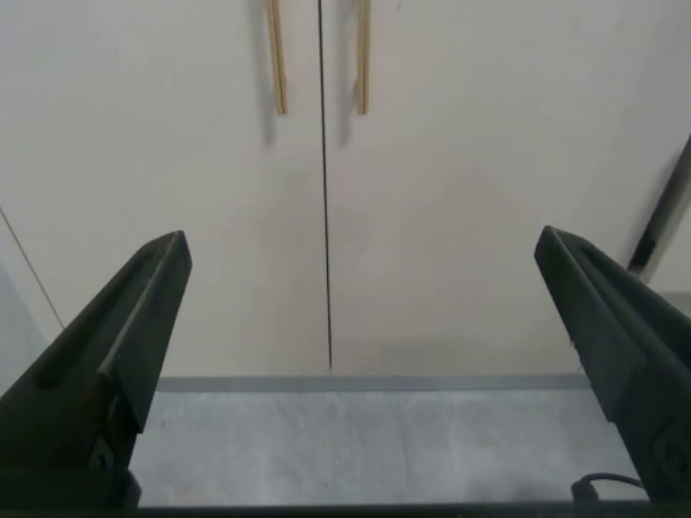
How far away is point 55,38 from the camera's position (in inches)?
17.14

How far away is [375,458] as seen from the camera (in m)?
0.749

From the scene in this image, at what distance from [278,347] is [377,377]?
175mm

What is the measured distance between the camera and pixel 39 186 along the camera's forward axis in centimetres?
52.9

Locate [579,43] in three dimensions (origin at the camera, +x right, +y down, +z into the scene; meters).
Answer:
(0.224, -0.206, 0.451)

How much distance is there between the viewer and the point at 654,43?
45.3 cm

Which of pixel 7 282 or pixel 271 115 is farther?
pixel 7 282

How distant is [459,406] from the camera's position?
81.8cm

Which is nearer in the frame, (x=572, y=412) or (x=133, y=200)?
(x=133, y=200)

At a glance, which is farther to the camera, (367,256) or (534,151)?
(367,256)

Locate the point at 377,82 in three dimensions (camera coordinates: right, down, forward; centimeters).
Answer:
(3.3, -17.6, 47.0)

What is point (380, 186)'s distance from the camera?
0.544 metres

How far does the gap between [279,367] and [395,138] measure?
41.4cm

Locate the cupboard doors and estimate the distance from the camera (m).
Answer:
(477,171), 0.534 m

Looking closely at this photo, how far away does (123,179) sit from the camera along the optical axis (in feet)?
1.730

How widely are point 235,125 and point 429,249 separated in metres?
0.280

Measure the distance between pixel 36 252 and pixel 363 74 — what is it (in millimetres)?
467

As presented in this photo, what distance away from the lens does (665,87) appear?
479 millimetres
